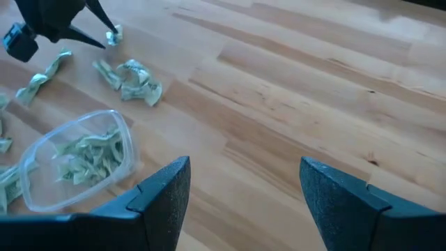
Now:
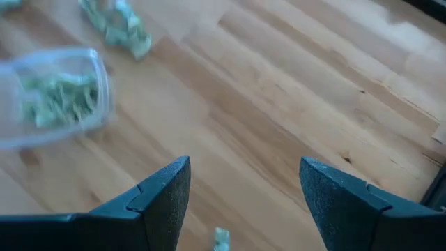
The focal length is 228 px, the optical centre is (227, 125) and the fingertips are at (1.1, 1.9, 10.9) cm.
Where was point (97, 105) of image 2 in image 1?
[124, 156]
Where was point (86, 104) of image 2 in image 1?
[114, 157]
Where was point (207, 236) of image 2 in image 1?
out of view
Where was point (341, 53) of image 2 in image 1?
[340, 59]
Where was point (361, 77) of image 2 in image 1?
[367, 78]
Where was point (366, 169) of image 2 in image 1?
[398, 169]
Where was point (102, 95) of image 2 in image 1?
[127, 146]
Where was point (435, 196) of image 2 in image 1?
out of view
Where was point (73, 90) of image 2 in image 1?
[101, 148]
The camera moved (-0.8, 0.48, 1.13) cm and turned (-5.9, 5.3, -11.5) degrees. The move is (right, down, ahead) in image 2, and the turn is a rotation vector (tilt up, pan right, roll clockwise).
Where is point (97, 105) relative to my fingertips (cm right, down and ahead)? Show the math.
In image 1: (124, 156)
Lens distortion: small
Without the rotation = (124, 156) rotated by (5.9, -5.3, 11.5) degrees = (96, 109)
Disparity in y = 109 - 105 = 4 px, too small to triangulate
Estimated depth ~ 28.3 cm
Right of the camera = (x - centre x) * depth / focal length = (97 - 227) * 28.3 / 228 = -16.1 cm
Down from the camera = (y - centre y) * depth / focal length = (105 - 125) * 28.3 / 228 = -2.5 cm
From the fingertips = (right, down, depth) - fingertips = (-16.1, -2.5, 28.3) - (1.1, 1.9, 10.9) = (-17.2, -4.4, 17.4) cm
Between the fingers? no
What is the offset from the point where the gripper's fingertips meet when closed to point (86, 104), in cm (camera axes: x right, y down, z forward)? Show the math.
In image 1: (114, 157)
Lens distortion: small
Without the rotation = (114, 157) rotated by (5.9, -5.3, 11.5) degrees = (85, 108)
Disparity in y = 108 - 104 = 4 px, too small to triangulate
Estimated depth ~ 28.0 cm
Right of the camera ~ -17.5 cm
Down from the camera ~ -2.7 cm
From the fingertips = (right, down, depth) - fingertips = (-17.5, -2.7, 28.0) - (1.1, 1.9, 10.9) = (-18.6, -4.6, 17.1) cm
Between the fingers? no
